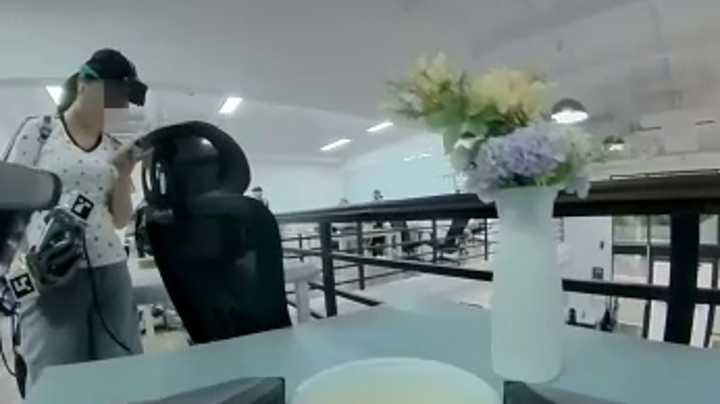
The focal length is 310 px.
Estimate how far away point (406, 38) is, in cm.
354.0
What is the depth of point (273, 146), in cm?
458.4
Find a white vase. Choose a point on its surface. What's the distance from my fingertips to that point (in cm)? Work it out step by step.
Where the fingertips would meet: pixel (374, 384), depth ~ 10.7 cm
White vase: pixel (525, 294), depth ~ 36.3 cm
Ahead = object depth - fingertip depth = 36.3 - 10.7 = 25.6 cm
Right of the fingertips ~ 16.6 cm
Down from the fingertips ~ 1.8 cm
Straight-line distance = sqrt(ahead**2 + right**2 + down**2) = sqrt(25.6**2 + 16.6**2 + 1.8**2) = 30.6 cm
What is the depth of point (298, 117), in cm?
473.0
